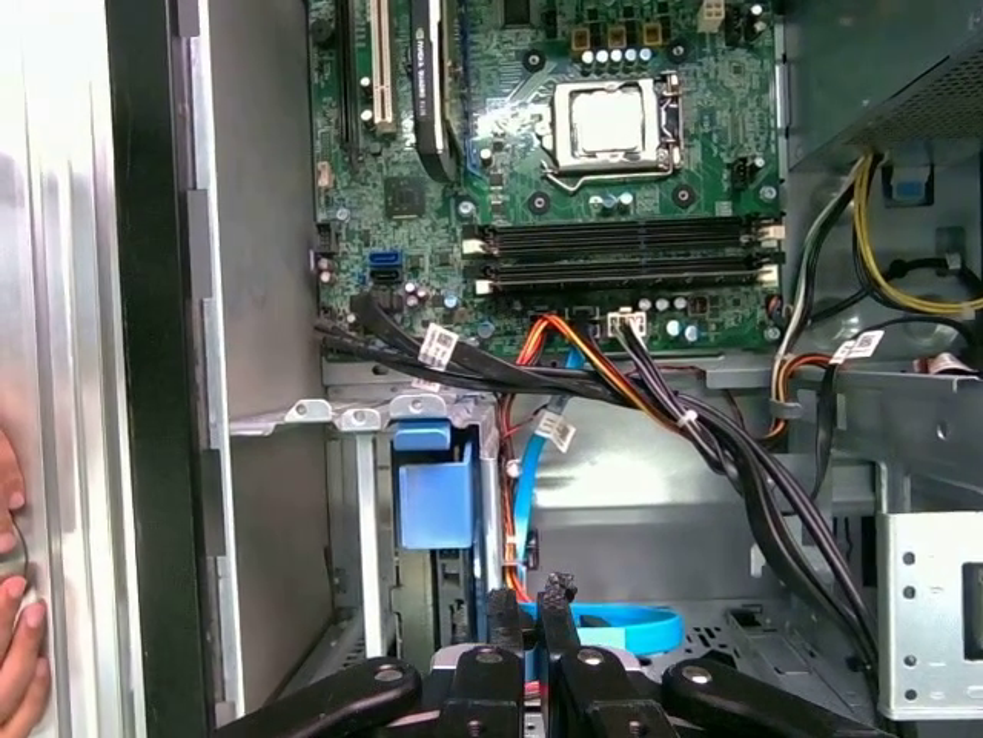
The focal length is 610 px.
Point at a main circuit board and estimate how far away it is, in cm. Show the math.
Location: (527, 160)
Edges: (315, 178), (779, 178)
Apparent size = 779 - 315 = 464 px
True size ≈ 24.5 cm
Depth = focal length * true size / apparent size = 610 * 24.5 / 464 = 32.2 cm
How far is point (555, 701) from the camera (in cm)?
11.2
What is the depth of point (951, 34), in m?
0.197
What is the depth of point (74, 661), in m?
0.362
